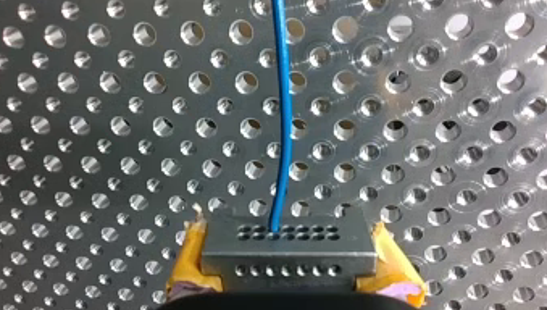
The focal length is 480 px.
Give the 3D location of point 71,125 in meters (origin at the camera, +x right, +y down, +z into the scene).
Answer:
(-0.093, -0.014, 0.226)

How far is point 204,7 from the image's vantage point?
19.0 cm

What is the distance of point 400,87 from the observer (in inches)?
7.44

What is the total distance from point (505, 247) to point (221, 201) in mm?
129

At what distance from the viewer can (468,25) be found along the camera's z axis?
0.570 feet

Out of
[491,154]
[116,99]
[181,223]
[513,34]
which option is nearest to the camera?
[513,34]

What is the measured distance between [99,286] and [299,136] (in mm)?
149

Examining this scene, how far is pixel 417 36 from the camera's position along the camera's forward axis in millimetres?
179

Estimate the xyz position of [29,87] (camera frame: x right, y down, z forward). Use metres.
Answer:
(-0.110, -0.030, 0.224)

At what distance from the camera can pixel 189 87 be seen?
0.675 ft

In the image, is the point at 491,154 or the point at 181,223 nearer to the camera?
the point at 491,154

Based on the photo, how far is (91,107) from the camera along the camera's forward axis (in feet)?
0.72

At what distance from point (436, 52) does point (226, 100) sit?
8.6 centimetres

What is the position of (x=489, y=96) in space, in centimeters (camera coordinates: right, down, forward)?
(8.1, -2.2, 18.3)

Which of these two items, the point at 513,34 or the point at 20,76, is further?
the point at 20,76

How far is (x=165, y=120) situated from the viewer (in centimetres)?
22.1

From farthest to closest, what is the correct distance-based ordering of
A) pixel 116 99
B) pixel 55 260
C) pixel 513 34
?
pixel 55 260 → pixel 116 99 → pixel 513 34

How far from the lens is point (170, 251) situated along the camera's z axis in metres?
0.25

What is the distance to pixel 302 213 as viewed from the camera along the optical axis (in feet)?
0.74

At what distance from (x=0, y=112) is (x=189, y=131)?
3.61 inches

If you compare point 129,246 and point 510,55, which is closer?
point 510,55

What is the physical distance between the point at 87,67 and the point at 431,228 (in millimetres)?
165

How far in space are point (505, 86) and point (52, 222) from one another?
223 millimetres
